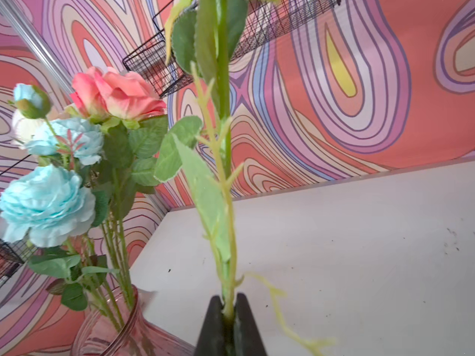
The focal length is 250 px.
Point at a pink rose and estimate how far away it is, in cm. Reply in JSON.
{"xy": [118, 95], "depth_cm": 28.3}
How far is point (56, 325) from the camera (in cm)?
68.7
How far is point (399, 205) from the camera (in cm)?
47.9
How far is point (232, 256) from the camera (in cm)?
9.8
